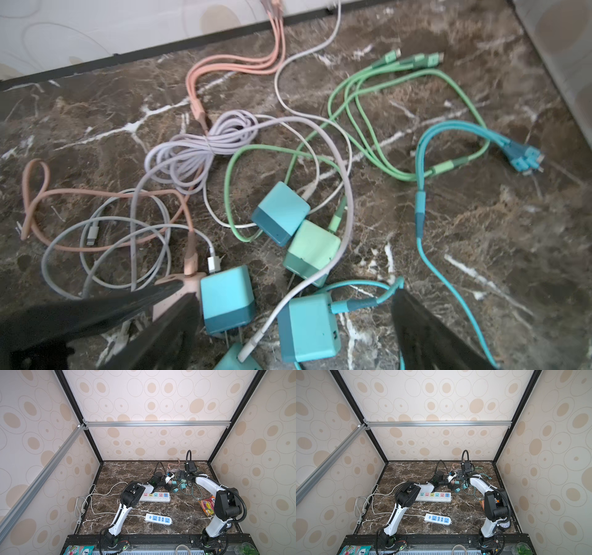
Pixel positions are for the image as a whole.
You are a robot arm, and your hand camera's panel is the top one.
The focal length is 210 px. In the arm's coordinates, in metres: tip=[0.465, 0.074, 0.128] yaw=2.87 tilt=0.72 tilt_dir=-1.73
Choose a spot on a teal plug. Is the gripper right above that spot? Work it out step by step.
Teal plug: pixel (308, 327)
Going straight down, the gripper lands at: (304, 270)
Gap right in the image ~ 0.002 m
Gap up in the image ~ -0.039 m
Image right, in the arm's axes = (cos(yaw), sin(yaw)) = (cos(2.87), sin(2.87)) = (-0.963, 0.268)
Image up, in the arm's axes = (-sin(yaw), cos(yaw)) = (-0.268, -0.963)
Move = gap right * image right + gap up * image up = 0.002 * (-0.963, 0.268) + (-0.039) * (-0.268, -0.963) = (0.009, 0.038) m
Goal = tip + move = (0.465, 0.074) + (0.009, 0.038) = (0.474, 0.112) m
Distance to move = sqrt(0.009**2 + 0.038**2) = 0.039 m
Lined up (within 0.02 m)? 0.039 >= 0.02, so no
